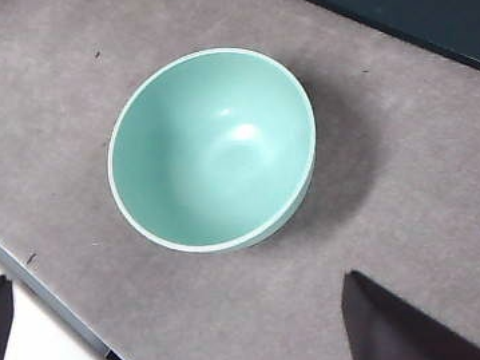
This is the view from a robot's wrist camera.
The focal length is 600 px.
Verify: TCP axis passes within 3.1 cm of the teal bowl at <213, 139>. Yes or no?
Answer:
No
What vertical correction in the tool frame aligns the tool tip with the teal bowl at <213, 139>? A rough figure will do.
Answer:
6 cm down
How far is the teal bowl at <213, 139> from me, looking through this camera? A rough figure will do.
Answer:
38 cm
